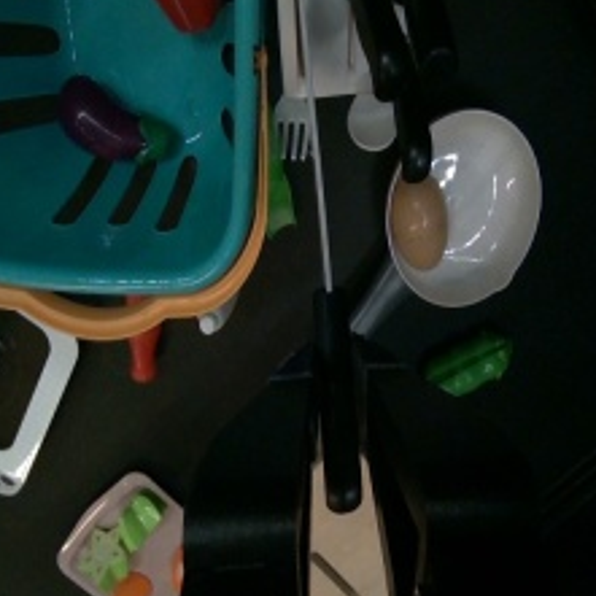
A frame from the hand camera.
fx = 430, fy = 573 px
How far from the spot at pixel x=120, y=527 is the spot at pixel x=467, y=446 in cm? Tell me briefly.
Close to 43.7cm.
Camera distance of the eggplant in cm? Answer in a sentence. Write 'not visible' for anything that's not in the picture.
I'd say 30.2cm.
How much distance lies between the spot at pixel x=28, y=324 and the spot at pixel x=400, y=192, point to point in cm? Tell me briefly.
Roughly 31.8cm.
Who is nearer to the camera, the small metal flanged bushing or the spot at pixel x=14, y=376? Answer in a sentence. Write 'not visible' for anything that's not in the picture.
not visible
